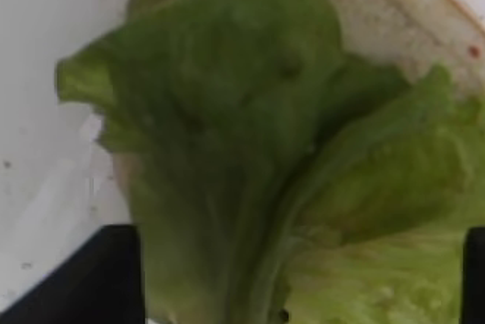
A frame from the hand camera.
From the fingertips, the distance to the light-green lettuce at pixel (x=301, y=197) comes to 17 millimeters.
